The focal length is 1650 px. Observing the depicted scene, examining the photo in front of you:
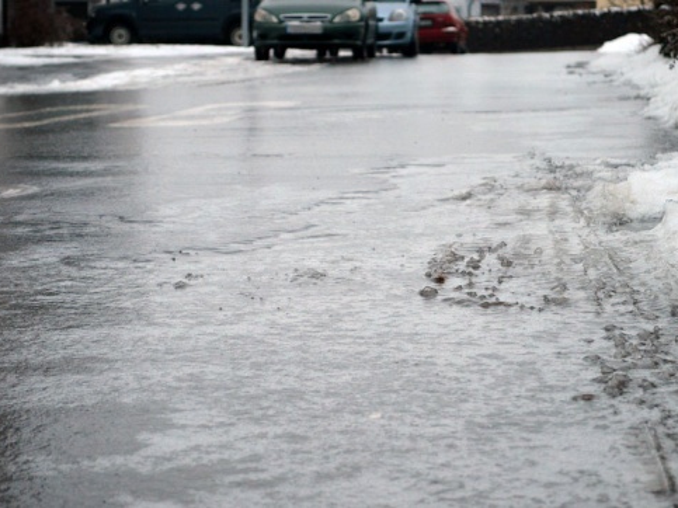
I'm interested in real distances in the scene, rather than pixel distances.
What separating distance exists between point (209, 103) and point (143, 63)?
10.6 m

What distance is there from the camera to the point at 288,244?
6810 millimetres

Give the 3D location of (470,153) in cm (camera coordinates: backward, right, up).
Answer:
(-1063, 85, 65)

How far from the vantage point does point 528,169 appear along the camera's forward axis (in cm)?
949

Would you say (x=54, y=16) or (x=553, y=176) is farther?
(x=54, y=16)

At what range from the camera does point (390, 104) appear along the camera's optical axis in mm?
16274

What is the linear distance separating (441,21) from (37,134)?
26.9 meters

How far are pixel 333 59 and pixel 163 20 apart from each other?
369 inches

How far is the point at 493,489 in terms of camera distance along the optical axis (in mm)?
3365

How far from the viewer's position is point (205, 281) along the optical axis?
235 inches

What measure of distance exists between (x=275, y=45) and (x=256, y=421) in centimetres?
2617

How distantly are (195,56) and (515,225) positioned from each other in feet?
80.4

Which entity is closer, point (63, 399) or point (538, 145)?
point (63, 399)

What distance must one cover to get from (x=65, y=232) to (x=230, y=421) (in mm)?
3545

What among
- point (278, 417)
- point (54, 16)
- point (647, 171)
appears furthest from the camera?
point (54, 16)

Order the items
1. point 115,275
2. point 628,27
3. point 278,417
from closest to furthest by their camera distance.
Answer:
point 278,417 → point 115,275 → point 628,27

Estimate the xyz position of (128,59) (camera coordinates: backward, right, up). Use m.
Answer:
(-29.16, -3.70, 3.42)

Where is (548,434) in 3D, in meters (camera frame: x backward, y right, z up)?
(-3.77, 0.48, -0.41)

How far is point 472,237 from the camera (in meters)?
6.78

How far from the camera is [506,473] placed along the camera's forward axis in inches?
137

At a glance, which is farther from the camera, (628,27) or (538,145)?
(628,27)

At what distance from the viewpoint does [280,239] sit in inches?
275

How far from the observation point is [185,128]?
13098 millimetres
